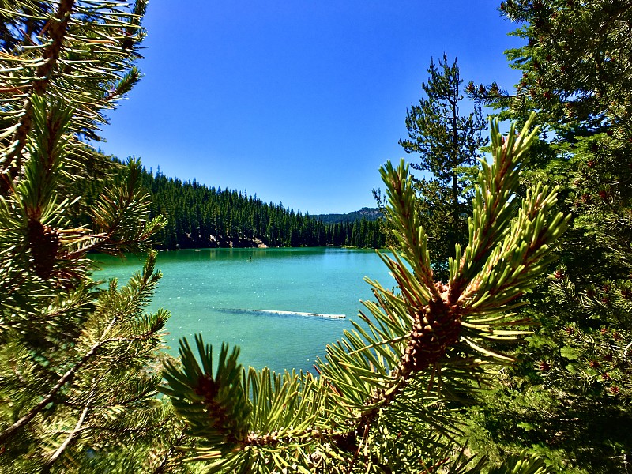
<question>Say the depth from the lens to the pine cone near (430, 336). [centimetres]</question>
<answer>Looks like 20.8 cm.</answer>
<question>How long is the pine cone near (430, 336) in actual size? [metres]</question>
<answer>Roughly 0.042 m at its longest.</answer>
